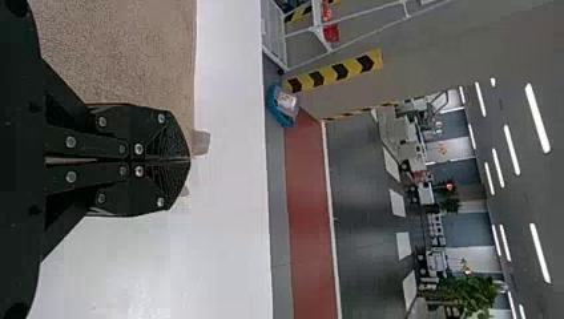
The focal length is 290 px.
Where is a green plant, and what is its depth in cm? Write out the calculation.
Position in the image: (468, 293)
Endpoints: (421, 292), (493, 298)
Size in pixels = √((493 − 421)² + (298 − 292)²) = 72 px
True size ≈ 184.8 cm
Depth = focal length × true size / size in pixels = 290 × 184.8 / 72 = 744.3 cm
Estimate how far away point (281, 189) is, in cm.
211.7
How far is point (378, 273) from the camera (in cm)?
421.2
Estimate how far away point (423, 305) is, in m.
6.914
